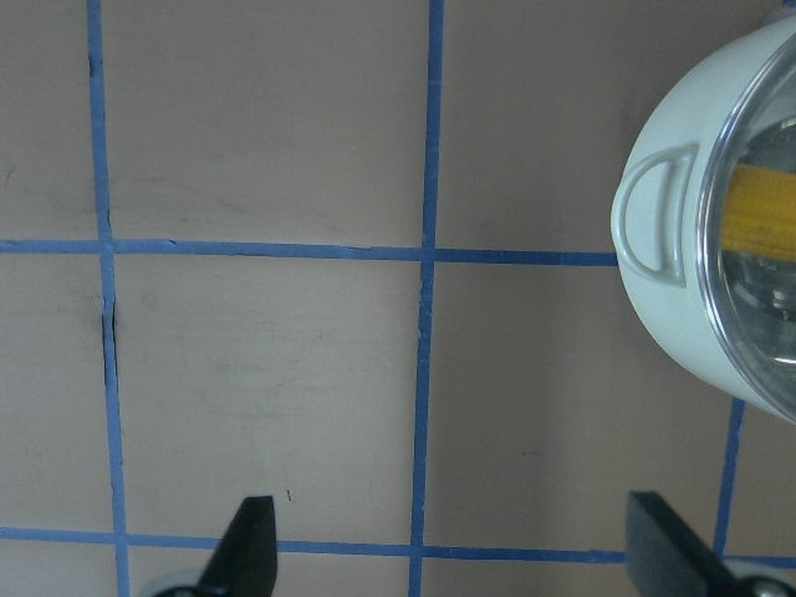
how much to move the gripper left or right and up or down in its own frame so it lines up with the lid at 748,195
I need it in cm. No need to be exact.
18 cm to the right, 10 cm up
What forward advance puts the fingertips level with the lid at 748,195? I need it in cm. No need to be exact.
Around 17 cm
